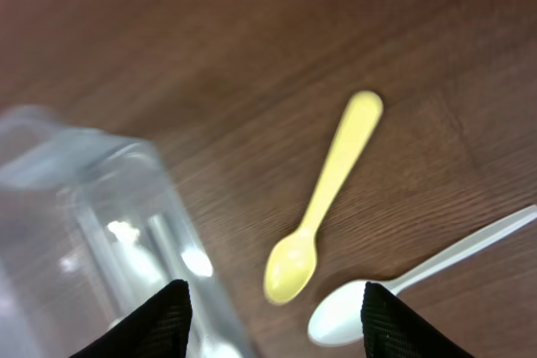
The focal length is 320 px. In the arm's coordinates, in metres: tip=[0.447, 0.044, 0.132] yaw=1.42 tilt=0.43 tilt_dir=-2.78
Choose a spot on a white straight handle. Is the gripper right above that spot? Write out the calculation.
White straight handle: pixel (507, 225)
Going straight down, the gripper lands at: (319, 216)
Gap right in the image ≈ 0.118 m
Gap up in the image ≈ 0.000 m
Image right, in the arm's axes = (cos(yaw), sin(yaw)) = (cos(1.42), sin(1.42)) = (0.150, 0.989)
Image up, in the arm's axes = (-sin(yaw), cos(yaw)) = (-0.989, 0.150)
Move = gap right × image right + gap up × image up = 0.118 × (0.150, 0.989) + 0.000 × (-0.989, 0.150) = (0.018, 0.117) m
Target = tip + move = (0.447, 0.044) + (0.018, 0.117) = (0.465, 0.161) m
Length of the move = √(0.018² + 0.117²) = 0.118 m
Lined up (within 0.02 m)? 0.118 ≥ 0.02, so no
